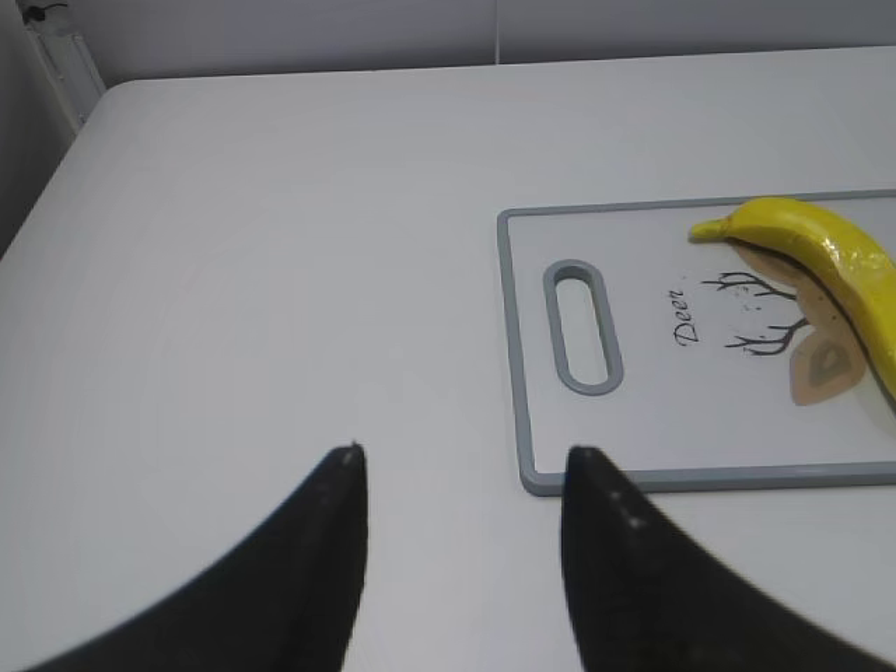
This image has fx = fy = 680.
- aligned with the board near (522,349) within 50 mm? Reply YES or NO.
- NO
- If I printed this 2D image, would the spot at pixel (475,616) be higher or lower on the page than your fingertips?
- lower
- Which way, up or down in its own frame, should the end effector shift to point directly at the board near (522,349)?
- down
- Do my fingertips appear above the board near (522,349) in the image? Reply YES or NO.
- NO
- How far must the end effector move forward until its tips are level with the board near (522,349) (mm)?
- 302 mm
